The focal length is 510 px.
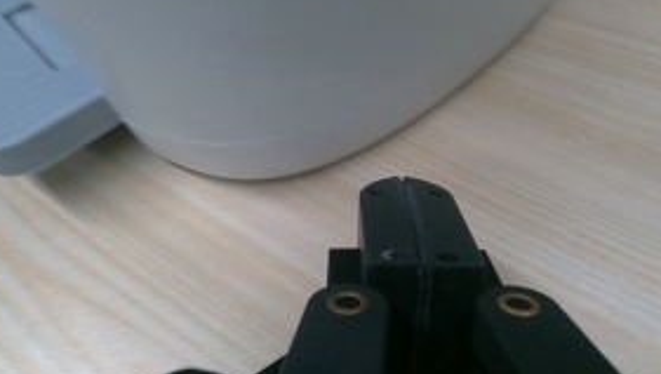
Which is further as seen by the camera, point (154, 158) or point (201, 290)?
point (154, 158)

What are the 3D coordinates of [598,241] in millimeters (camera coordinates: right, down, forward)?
(64, 13, 120)

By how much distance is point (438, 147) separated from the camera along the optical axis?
5.49 inches

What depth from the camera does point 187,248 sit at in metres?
0.13

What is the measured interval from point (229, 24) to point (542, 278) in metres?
0.09

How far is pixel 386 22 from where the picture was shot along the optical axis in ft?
0.36

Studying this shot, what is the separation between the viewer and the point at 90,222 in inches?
5.43

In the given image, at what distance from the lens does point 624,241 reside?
11.9cm

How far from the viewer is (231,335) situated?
11.7cm

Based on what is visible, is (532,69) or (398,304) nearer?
(398,304)

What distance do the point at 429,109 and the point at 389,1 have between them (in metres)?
0.05

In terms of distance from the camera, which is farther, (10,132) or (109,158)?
(109,158)

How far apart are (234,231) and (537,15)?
0.11 meters

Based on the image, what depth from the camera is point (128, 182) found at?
144 mm

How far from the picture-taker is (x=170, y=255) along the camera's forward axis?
13.0 centimetres

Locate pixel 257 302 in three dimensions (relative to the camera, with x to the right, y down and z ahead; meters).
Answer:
(-0.017, 0.027, 0.121)

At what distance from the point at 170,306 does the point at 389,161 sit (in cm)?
6.7
